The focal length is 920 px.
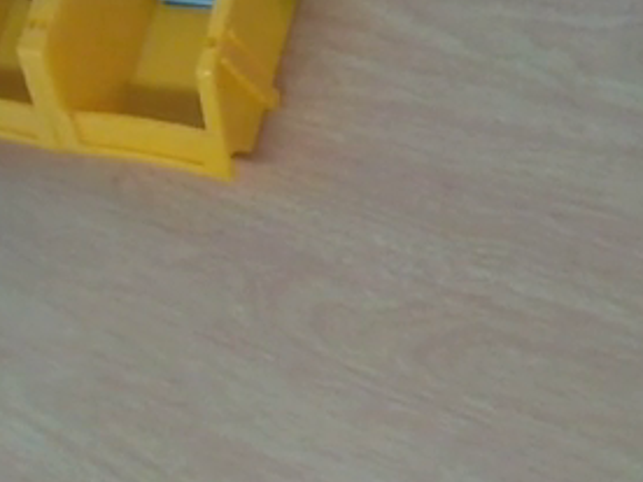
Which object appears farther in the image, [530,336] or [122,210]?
[122,210]

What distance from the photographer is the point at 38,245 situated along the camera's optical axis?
58.7cm

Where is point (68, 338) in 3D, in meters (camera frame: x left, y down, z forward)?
(0.153, 0.060, 0.557)

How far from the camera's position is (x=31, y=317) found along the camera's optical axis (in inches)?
22.57

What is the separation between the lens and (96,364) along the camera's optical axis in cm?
54.3

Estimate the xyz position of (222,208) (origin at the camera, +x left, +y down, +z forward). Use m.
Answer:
(0.057, -0.018, 0.539)

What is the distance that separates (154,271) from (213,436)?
108 millimetres

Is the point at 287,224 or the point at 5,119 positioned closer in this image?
the point at 287,224

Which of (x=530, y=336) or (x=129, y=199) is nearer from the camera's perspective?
(x=530, y=336)

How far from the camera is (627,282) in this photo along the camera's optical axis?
43.4 cm

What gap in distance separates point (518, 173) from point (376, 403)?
5.48 inches

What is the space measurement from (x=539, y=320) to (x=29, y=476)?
31.4 cm

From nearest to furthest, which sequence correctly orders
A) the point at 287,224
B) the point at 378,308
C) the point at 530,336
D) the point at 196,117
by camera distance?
the point at 530,336, the point at 378,308, the point at 287,224, the point at 196,117

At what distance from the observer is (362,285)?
0.490 metres

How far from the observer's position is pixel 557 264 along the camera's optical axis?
17.74 inches

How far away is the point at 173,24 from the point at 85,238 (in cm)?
14.3

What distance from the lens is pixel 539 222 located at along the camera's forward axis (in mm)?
460

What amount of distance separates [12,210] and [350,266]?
243 mm

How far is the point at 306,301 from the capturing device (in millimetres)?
500

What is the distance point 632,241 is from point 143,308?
27.7 centimetres

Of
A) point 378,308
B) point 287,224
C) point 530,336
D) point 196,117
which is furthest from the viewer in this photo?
point 196,117

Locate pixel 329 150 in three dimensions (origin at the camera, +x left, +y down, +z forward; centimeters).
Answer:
(-0.5, -5.0, 52.1)

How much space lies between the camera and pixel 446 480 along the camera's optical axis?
441 mm
